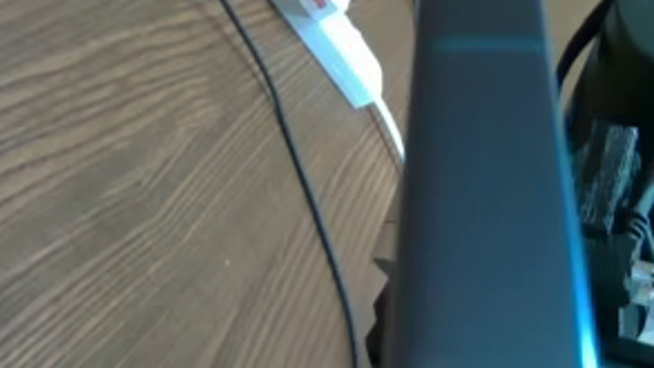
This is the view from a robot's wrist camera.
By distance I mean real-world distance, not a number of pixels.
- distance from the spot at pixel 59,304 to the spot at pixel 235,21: 0.268 m
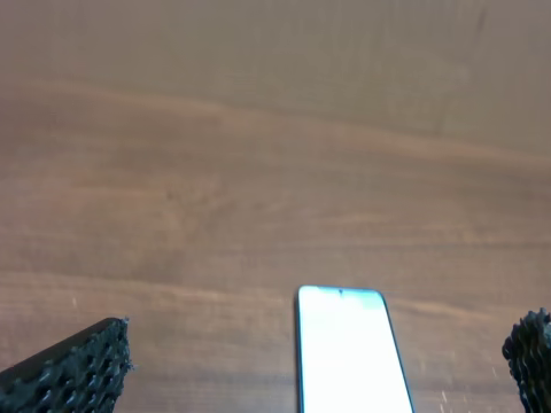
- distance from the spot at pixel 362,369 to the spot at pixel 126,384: 0.151 m
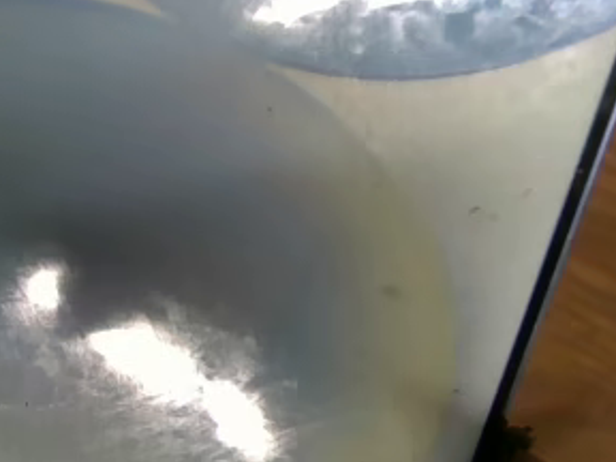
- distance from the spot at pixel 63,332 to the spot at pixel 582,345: 0.326 m
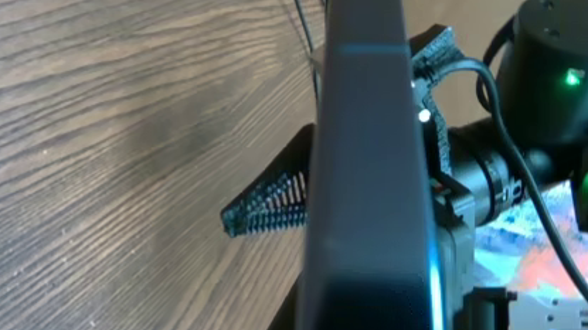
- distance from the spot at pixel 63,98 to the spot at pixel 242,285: 0.190 m
